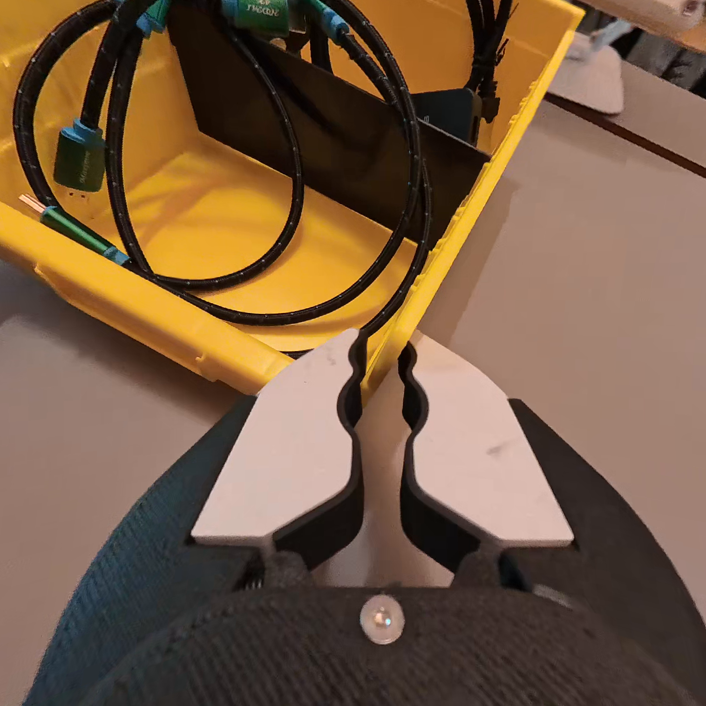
Is the point at [174, 517] nearer the camera than the point at [593, 96] is?
=> yep
Is the point at [672, 445] nearer the camera than the point at [632, 8] is?
=> yep
Is the grey table near [636, 345] nearer the camera than the point at [355, 25] is?
=> nope
Is the point at [587, 164] nearer the camera than the switch near [448, 114] is?
=> nope
How far away from the viewer does the point at [26, 555] sit?
=> The camera is 15.6 cm from the point at [26, 555].
Based on this photo, what's the distance between the switch near [448, 114] and the point at [355, 25]?
=> Roughly 8.3 cm.
